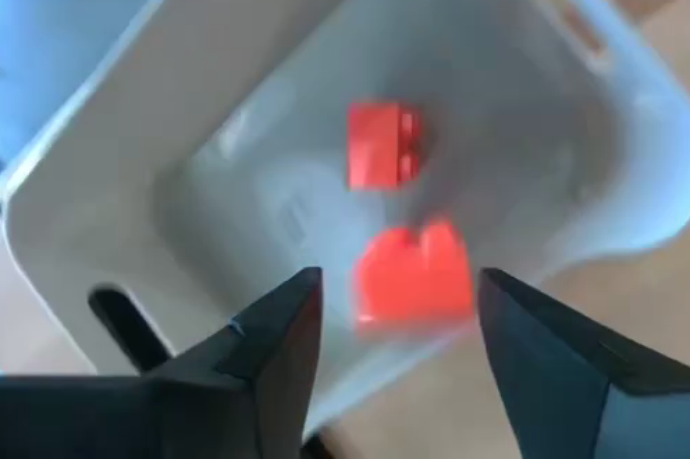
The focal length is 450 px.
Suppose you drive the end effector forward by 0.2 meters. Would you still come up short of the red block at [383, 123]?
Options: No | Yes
No
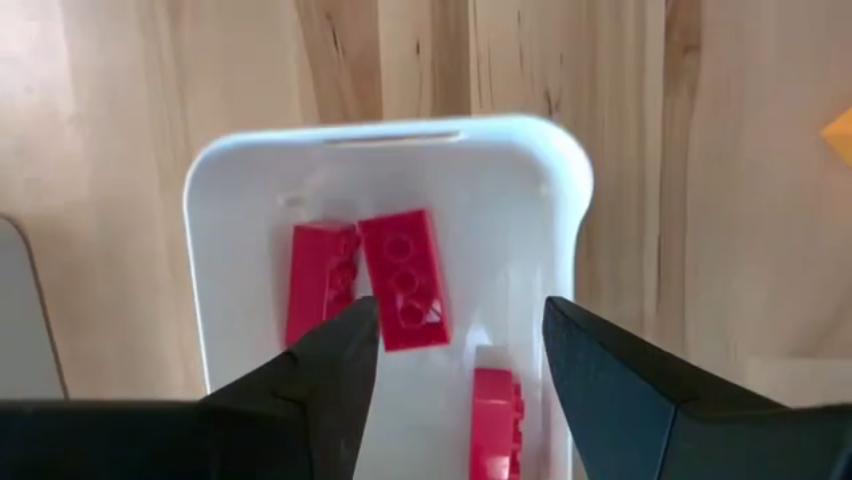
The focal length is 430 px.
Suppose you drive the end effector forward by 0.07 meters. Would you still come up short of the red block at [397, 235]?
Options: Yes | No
Yes
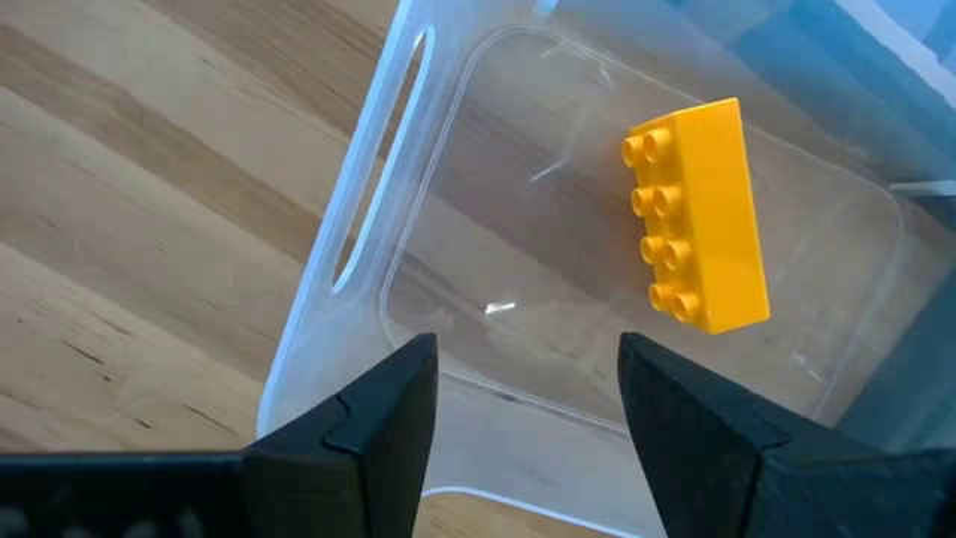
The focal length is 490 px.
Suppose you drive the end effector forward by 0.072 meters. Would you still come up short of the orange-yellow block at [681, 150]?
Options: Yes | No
No
